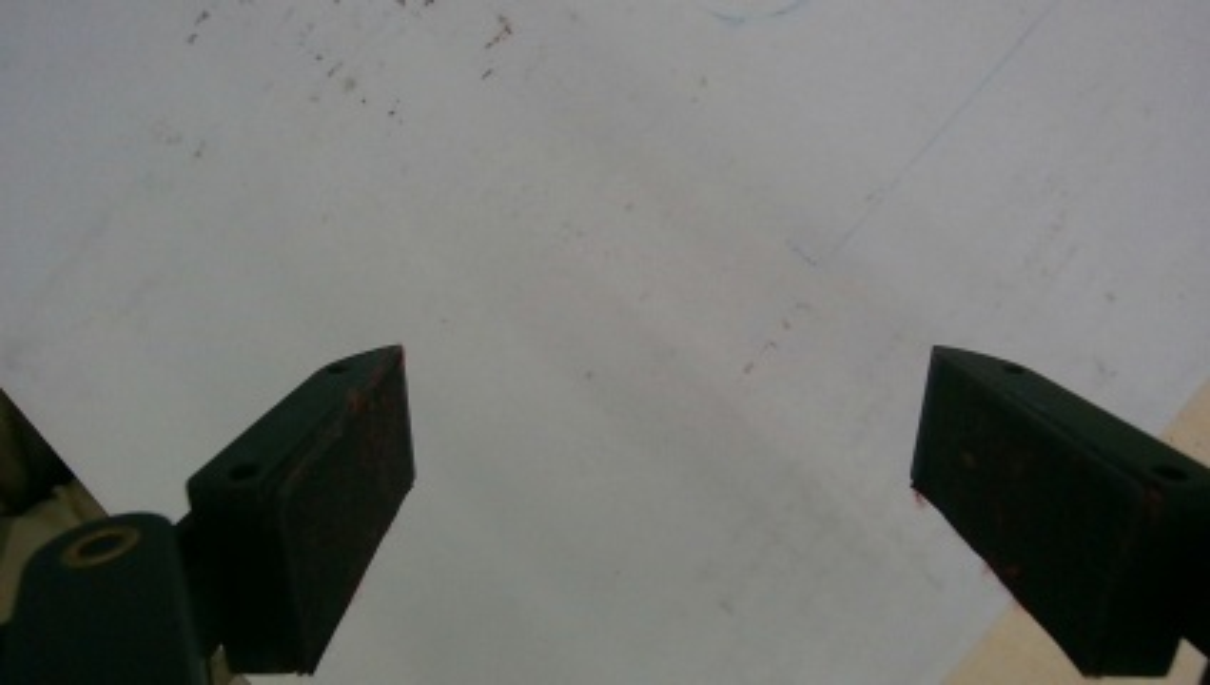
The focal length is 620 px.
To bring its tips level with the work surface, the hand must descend 0.117m.
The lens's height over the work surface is 0.229m.
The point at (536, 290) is 0.000m above the work surface.
